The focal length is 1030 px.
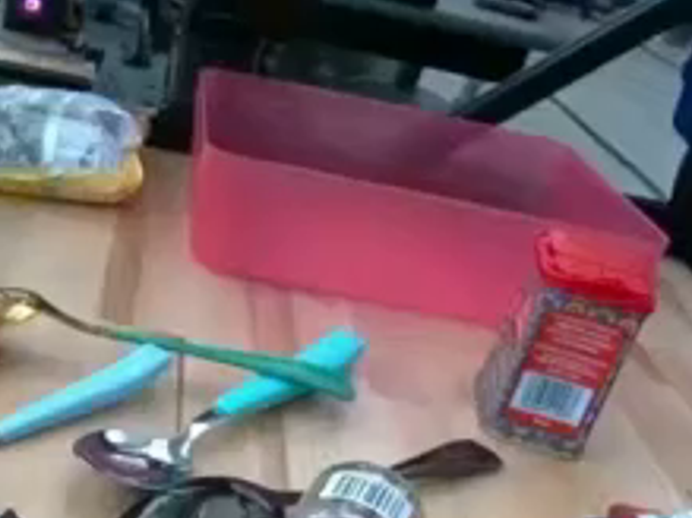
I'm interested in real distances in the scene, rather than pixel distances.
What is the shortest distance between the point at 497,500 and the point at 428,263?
17.1 centimetres

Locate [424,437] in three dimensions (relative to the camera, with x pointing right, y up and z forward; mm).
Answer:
(32, -78, 455)

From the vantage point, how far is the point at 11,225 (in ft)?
1.761

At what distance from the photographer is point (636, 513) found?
42.8 cm

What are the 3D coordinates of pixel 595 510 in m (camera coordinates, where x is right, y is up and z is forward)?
(0.100, -0.105, 0.444)

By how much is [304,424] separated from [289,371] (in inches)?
0.93

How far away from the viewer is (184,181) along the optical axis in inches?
26.66

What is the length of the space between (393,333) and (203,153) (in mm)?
135

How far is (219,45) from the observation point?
71.4 cm

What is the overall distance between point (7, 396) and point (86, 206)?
0.730 ft

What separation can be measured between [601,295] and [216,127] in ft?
1.059

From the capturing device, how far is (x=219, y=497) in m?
0.340

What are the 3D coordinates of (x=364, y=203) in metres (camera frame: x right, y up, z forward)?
(0.007, 0.027, 0.547)

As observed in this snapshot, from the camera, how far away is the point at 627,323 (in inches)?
17.91

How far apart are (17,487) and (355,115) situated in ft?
1.417

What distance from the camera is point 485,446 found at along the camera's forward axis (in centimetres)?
45.2

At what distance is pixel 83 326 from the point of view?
0.443m

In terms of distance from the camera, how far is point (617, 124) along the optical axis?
15.755 ft
